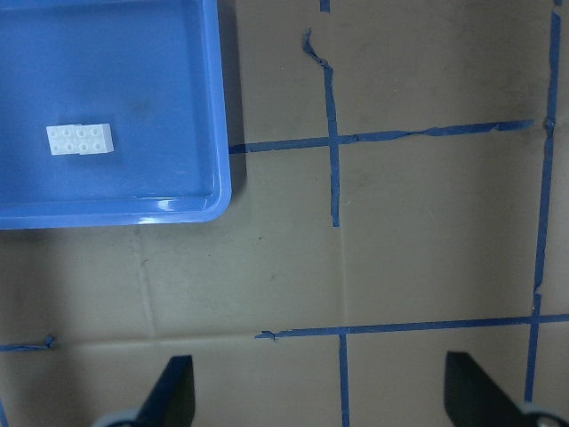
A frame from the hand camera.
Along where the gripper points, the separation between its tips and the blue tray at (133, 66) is 313 millimeters.
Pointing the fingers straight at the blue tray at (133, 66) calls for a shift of 182 millimeters left and 193 millimeters up.
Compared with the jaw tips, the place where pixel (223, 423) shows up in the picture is lower.
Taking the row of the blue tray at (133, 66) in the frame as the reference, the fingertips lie below it.
